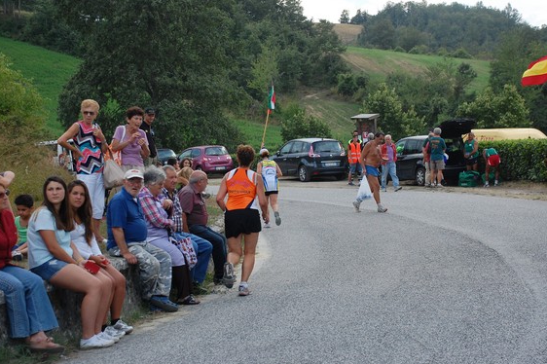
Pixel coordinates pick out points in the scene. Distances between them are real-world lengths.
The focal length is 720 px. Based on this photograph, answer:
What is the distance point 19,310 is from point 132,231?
2.38m

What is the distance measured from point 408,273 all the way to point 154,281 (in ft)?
11.2

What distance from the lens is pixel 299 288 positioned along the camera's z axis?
904 cm

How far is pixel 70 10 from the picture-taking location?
48550 mm

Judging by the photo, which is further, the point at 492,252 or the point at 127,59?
the point at 127,59

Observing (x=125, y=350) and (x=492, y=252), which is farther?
(x=492, y=252)

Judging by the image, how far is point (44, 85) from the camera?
70.3 metres

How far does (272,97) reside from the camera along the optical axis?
31666mm

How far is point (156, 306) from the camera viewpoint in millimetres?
8482

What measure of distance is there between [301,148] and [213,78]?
64.7ft

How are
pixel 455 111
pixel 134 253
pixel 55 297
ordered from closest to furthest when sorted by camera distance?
pixel 55 297, pixel 134 253, pixel 455 111

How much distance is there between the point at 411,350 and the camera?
19.4 ft

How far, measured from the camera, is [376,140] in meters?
18.1

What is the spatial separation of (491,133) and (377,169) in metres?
18.7

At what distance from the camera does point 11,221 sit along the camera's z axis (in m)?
6.51

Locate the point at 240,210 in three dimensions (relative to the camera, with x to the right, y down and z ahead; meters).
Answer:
(-0.42, 0.37, 9.26)

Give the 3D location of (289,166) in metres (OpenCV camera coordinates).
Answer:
(0.72, -0.68, 32.37)

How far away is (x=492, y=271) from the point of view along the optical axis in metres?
9.40

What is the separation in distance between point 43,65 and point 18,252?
73407 mm

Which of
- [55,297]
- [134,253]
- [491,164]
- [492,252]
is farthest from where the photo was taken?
[491,164]

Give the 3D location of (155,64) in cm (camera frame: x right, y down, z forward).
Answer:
(-780, -773, 4746)

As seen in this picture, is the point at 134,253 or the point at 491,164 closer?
the point at 134,253

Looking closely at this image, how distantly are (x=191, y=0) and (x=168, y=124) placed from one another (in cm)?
950
